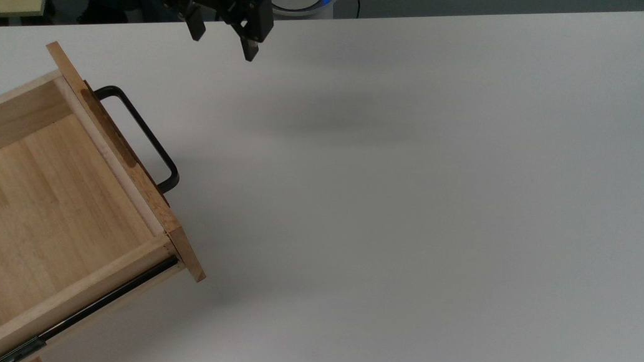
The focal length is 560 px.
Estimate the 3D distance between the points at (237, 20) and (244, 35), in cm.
2.0
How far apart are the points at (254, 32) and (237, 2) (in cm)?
4.1
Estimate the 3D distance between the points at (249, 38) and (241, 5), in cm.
3.6
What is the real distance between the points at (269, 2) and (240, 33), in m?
0.053
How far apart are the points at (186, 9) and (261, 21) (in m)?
0.096
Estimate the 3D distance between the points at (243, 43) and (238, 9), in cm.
4.0
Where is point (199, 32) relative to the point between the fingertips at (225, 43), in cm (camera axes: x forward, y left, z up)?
0.3, 3.2, 1.5
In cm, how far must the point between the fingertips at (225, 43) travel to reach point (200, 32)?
3.6
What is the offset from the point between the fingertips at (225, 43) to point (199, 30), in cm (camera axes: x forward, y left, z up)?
0.1, 3.1, 1.7
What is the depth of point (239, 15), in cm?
60.7
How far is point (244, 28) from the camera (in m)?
0.615
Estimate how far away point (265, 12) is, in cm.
59.3
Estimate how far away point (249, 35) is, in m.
0.622
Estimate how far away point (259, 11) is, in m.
0.576
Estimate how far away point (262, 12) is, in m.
0.590
